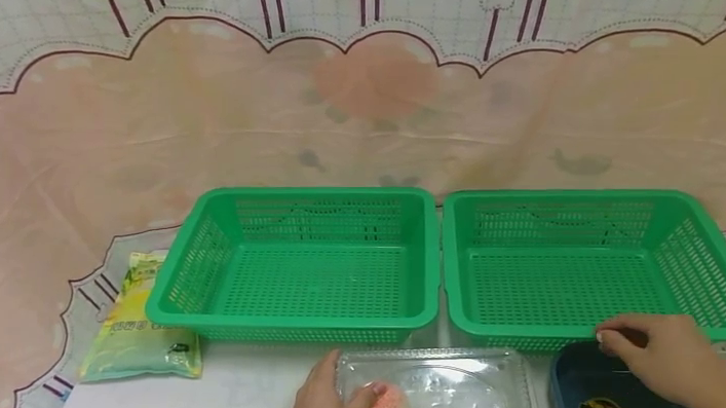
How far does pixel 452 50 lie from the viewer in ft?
1.808

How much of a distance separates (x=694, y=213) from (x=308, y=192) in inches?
20.74

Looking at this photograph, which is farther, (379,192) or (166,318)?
(379,192)

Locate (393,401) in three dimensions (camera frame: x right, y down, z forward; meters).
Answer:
(0.032, 0.231, 0.497)

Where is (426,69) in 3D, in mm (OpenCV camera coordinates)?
(72, -164, 571)

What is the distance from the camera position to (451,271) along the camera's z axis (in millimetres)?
598

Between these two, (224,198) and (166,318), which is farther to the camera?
(224,198)

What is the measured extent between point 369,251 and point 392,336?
19.2cm

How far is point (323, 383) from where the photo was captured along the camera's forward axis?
46.7cm

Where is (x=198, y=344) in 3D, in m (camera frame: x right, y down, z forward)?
(-0.216, 0.204, 0.632)

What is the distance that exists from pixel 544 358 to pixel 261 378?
0.343 m

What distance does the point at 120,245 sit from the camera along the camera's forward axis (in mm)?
731

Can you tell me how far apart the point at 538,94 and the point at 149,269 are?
59.4 centimetres

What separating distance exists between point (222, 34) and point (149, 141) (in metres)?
0.193

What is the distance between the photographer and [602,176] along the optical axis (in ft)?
2.192

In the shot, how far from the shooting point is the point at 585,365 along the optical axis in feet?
1.927

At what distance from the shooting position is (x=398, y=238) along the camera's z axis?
2.526ft

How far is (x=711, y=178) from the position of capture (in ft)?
2.095

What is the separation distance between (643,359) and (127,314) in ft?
2.037

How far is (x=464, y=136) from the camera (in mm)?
640
